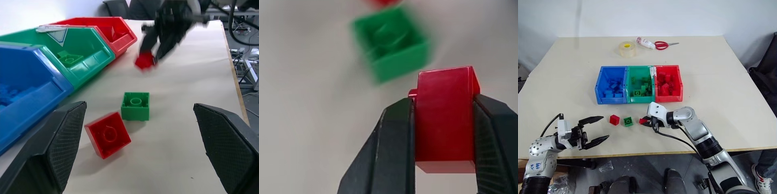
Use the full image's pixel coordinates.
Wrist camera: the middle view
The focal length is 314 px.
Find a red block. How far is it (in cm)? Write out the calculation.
Position in the image: (446, 118)
Opposite edges: (444, 70), (444, 172)
Size in pixels = 172 - 70 = 102 px
Physical size: about 3.2 cm
Depth = focal length * physical size / size in pixels = 314 * 3.2 / 102 = 9.9 cm
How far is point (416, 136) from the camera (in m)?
0.092
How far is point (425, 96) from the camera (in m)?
0.098
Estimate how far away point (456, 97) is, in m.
0.095
